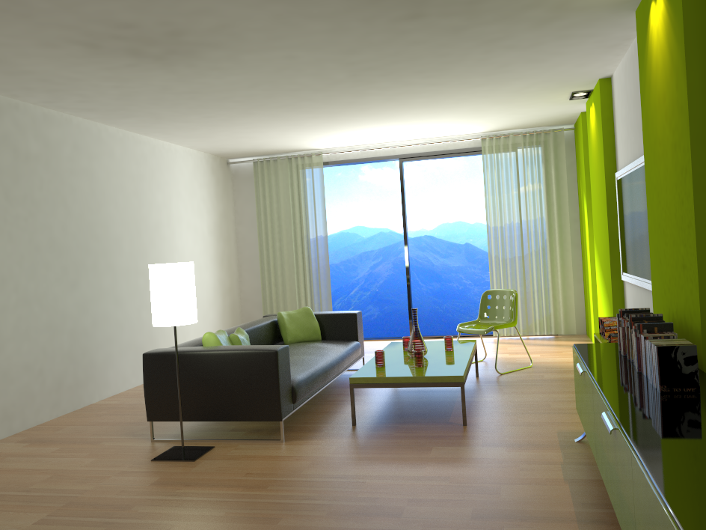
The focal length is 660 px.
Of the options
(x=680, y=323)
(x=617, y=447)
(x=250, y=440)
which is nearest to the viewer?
(x=617, y=447)

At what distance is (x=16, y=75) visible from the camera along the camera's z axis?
184 inches

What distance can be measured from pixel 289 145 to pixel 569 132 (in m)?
3.54

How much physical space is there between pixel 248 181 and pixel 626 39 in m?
5.78

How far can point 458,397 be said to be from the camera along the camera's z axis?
540 centimetres

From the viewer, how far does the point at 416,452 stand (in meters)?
4.05

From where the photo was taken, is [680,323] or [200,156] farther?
[200,156]

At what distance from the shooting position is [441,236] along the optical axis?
14924mm

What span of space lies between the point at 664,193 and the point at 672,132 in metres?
0.40

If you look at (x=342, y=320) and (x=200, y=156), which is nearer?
(x=342, y=320)

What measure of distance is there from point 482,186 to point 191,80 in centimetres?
1044

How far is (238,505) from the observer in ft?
11.1

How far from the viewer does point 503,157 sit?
331 inches

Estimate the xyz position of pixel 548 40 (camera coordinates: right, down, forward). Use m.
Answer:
(1.38, -1.58, 4.65)

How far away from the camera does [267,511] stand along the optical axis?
10.7 ft

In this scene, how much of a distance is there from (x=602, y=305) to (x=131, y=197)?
494 cm

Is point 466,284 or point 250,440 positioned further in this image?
point 466,284

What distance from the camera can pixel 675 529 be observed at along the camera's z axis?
1527mm

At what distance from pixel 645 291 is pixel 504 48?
2.08 meters

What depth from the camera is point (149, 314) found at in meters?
7.10

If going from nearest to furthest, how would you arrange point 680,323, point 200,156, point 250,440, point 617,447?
point 617,447 < point 680,323 < point 250,440 < point 200,156

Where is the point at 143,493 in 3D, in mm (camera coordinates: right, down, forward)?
(-1145, 1247, 3637)

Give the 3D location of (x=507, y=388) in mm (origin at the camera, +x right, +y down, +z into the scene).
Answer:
(1303, 1044, 5612)
